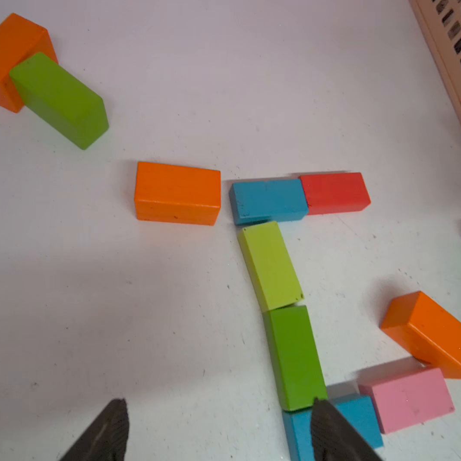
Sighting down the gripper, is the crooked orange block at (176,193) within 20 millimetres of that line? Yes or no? no
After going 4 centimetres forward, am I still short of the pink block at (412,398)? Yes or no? yes
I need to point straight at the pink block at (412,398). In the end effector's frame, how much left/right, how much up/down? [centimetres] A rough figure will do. right by 13 centimetres; down by 9 centimetres
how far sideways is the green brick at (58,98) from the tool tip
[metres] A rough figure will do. left by 0.11 metres
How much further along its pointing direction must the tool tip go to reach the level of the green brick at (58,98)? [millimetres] 170 millimetres
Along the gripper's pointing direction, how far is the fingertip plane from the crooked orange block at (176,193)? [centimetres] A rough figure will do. 13 centimetres
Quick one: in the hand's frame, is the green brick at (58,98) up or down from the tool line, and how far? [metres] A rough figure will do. up by 0.09 metres
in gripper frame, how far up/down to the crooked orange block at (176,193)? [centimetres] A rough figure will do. up by 3 centimetres
